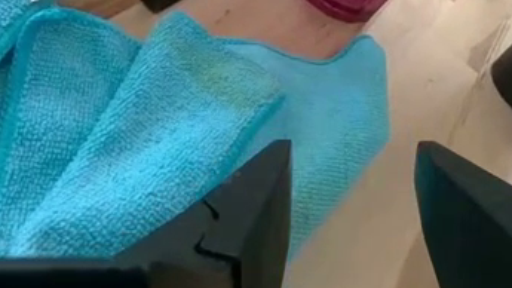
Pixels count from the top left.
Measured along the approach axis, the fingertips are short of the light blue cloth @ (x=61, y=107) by 6.5 centimetres.
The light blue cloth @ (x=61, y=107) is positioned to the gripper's left.
